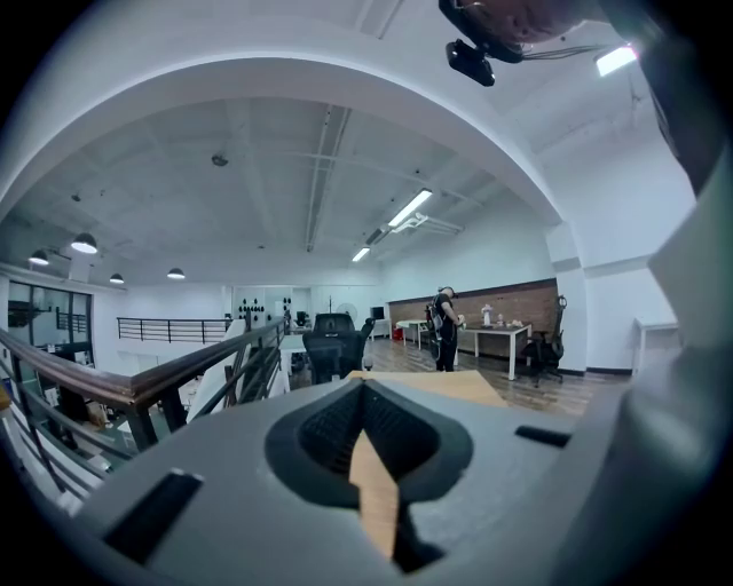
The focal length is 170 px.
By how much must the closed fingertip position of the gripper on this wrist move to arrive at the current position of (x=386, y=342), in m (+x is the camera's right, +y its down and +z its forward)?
(0.693, 1.578, 5.414)

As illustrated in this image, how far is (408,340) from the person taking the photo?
210.94 inches

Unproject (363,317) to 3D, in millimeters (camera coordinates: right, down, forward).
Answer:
(-50, 806, 5643)

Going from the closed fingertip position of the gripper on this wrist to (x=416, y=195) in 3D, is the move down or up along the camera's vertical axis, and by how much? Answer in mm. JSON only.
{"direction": "up", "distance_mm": 1580}

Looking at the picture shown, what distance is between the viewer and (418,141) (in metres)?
1.930

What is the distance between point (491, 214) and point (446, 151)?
5.021 feet

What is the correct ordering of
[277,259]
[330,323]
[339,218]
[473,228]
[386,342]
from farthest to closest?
[386,342]
[277,259]
[339,218]
[473,228]
[330,323]

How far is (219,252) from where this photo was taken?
4172 mm

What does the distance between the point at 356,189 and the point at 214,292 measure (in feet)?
16.143

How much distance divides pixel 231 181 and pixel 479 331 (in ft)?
16.216

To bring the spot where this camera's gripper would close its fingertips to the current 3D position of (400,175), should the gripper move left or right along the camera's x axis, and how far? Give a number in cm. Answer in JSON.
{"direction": "right", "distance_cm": 49.1}

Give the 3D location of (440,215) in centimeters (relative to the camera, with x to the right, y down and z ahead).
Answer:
(167.8, -173.4, 350.0)

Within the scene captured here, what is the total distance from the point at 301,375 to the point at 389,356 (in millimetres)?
2071

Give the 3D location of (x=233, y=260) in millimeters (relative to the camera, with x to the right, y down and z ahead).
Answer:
(-3882, -968, 4333)

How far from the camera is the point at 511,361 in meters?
1.964

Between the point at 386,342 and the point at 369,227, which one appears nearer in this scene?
the point at 369,227

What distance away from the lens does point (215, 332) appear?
4.416 metres

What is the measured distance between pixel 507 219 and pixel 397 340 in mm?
4625

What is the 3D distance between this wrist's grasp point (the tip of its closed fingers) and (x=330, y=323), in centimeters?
123.0

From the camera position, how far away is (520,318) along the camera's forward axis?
95.48 inches

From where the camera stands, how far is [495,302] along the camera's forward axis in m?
2.871

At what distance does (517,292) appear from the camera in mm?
2476

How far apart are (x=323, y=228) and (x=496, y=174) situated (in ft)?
12.849

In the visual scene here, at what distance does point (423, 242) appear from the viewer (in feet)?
14.844

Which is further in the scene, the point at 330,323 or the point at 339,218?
the point at 339,218

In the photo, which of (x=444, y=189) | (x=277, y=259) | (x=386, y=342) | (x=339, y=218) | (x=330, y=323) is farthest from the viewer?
(x=386, y=342)

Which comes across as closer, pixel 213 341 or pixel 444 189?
pixel 444 189
